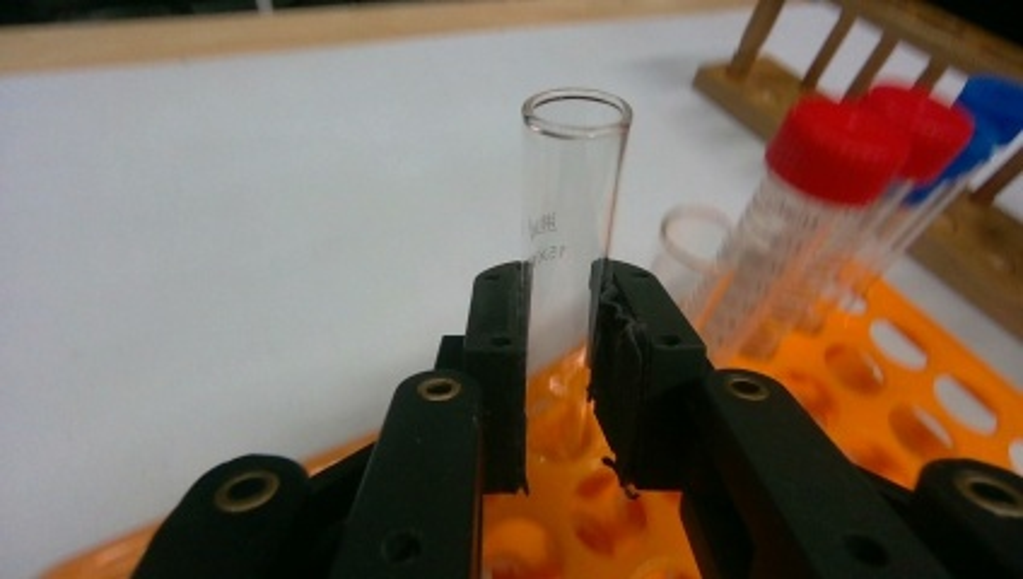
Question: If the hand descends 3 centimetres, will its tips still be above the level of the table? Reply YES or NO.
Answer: YES

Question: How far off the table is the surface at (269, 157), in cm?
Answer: Approximately 0.0 centimetres

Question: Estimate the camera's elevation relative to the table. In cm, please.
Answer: Approximately 16.4 centimetres

